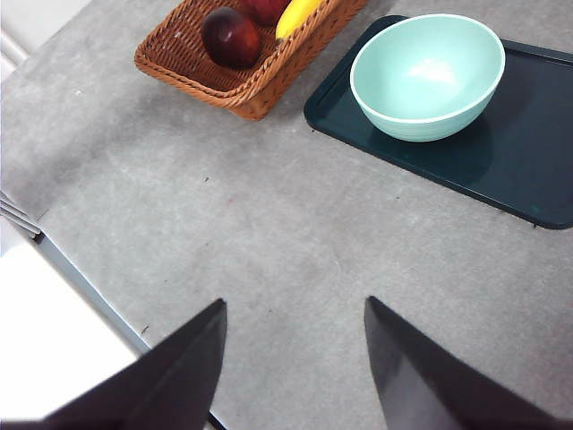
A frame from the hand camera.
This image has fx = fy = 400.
Of the plum at pixel x=231, y=38 and the spot at pixel x=431, y=384, the one farther from the camera is the plum at pixel x=231, y=38.
Of the spot at pixel x=507, y=243 and the spot at pixel x=299, y=249, the one farther from the camera is the spot at pixel x=299, y=249.
Of the spot at pixel x=208, y=64 and the spot at pixel x=446, y=118, the one farther from the camera is the spot at pixel x=208, y=64.
The spot at pixel x=342, y=71 appears at a camera distance of seventeen inches.
Looking through the camera, the spot at pixel x=143, y=251 is about sixteen inches away.
The estimated distance from the plum at pixel x=231, y=38 to the spot at pixel x=446, y=118 is ten inches.
The straight-line distance between the spot at pixel x=507, y=243 and the spot at pixel x=299, y=249 is six inches.
The spot at pixel x=143, y=251 and the spot at pixel x=431, y=384 are fifteen inches apart.
